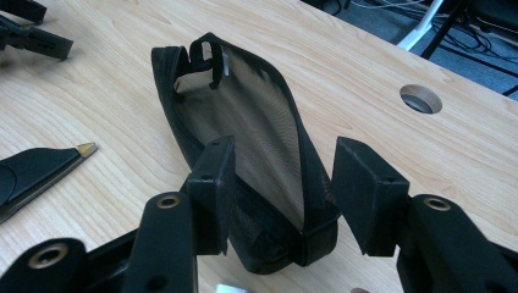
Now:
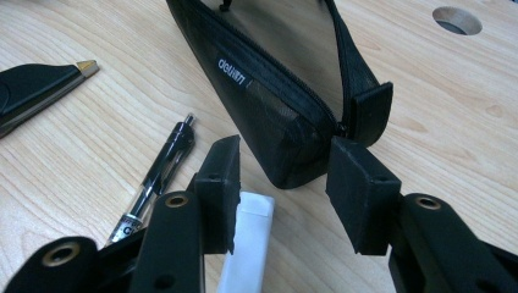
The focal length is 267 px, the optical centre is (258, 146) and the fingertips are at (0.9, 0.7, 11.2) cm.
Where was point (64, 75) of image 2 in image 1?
[66, 159]
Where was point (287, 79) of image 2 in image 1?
[256, 200]
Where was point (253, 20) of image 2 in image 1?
[238, 97]
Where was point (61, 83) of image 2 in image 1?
[63, 167]
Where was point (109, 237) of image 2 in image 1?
out of view
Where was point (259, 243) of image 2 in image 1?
out of view
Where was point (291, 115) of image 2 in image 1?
[259, 228]
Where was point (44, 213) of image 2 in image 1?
out of view
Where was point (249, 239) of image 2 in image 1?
out of view
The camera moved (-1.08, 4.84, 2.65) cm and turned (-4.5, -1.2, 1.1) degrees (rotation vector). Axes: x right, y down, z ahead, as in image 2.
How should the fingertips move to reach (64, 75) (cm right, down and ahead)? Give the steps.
Match in image 1: (66, 159)
Lens distortion: small
Corrected for the turn = (66, 159) rotated by (4.5, 1.2, -1.1) degrees = (75, 142)
Shift in y = 142 - 75 = 67 px
Pixels from centre = 142 - 146 = -4 px
Depth = (focal length · move down - pixels from centre · move ahead) / shift = (267 · 4.84 - (-4) · 2.65) / 67 = (1292.28 - (-10.6)) / 67 = 1302.88 / 67 = 19.4 cm
Right of the camera ≈ -14.3 cm
Down from the camera ≈ -5.2 cm
Offset = (right, down, depth) - fingertips = (-14.3, -5.2, 19.4) - (0.9, 0.7, 11.2) = (-15.2, -5.9, 8.2) cm
Would the fingertips close on that exact spot? no
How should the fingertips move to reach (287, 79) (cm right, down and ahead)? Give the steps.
Match in image 1: (256, 200)
Lens distortion: small
Corrected for the turn = (256, 200) rotated by (4.5, 1.2, -1.1) degrees = (262, 178)
Shift in y = 178 - 79 = 99 px
Pixels from centre = 178 - 146 = 32 px
Depth = (focal length · move down - pixels from centre · move ahead) / shift = (267 · 4.84 - 32 · 2.65) / 99 = (1292.28 - 84.8) / 99 = 1207.48 / 99 = 12.2 cm
Right of the camera = (x - centre x) · depth / focal length = (287 - 258) · 12.2 / 267 = 1.3 cm
Down from the camera = (y - centre y) · depth / focal length = (79 - 146) · 12.2 / 267 = -3.1 cm
Offset = (right, down, depth) - fingertips = (1.3, -3.1, 12.2) - (0.9, 0.7, 11.2) = (0.4, -3.8, 1.0) cm
Would the fingertips close on that exact spot? no
